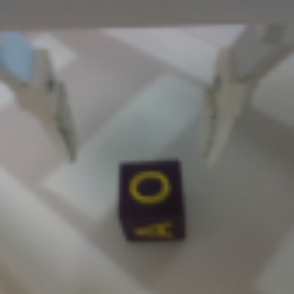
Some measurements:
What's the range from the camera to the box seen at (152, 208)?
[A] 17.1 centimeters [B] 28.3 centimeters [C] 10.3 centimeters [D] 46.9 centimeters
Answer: [A]
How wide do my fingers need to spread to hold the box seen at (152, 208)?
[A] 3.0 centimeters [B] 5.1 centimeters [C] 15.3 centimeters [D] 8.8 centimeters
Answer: [A]
